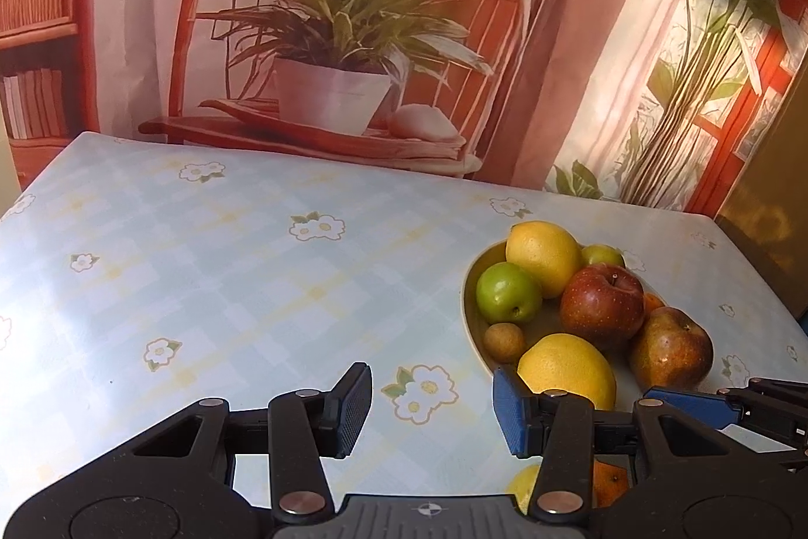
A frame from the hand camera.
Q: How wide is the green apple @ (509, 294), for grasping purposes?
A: 1.7 inches
